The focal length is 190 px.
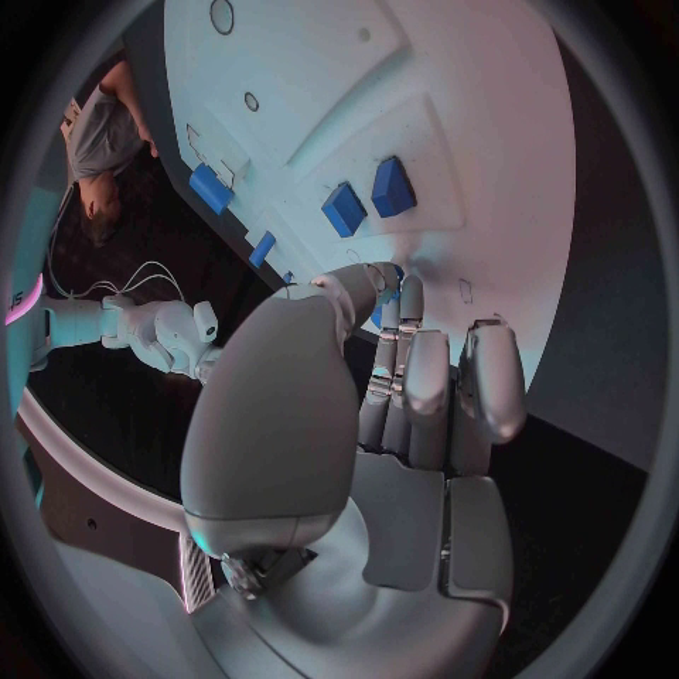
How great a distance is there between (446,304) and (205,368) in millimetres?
386

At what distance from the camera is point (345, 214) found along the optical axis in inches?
4.08

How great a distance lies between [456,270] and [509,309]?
0.043m

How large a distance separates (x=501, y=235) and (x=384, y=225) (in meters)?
0.070

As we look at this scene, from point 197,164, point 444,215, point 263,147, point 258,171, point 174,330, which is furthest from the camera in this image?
point 174,330

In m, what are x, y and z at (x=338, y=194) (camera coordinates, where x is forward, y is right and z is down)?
(0.099, -0.002, -0.067)

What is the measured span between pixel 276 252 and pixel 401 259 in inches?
7.77

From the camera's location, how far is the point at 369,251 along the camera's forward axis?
0.156 meters

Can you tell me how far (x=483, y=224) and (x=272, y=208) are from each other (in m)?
0.203

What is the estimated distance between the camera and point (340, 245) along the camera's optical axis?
0.577 feet

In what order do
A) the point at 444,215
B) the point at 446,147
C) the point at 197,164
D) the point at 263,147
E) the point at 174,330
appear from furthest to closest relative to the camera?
the point at 174,330 → the point at 197,164 → the point at 263,147 → the point at 444,215 → the point at 446,147

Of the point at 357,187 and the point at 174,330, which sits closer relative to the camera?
the point at 357,187

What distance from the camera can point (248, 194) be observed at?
0.196m

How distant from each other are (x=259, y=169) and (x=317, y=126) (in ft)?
0.327

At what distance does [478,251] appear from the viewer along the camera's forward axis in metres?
0.086

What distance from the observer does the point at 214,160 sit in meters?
0.135

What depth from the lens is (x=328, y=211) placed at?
104 millimetres

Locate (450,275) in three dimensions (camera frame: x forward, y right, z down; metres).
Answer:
(0.116, 0.074, -0.036)

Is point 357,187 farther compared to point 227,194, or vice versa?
point 227,194

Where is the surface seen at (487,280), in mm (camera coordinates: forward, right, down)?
(96, 89, -30)

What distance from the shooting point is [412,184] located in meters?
0.076

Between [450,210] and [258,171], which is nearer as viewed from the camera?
[450,210]

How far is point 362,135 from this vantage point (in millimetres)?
70
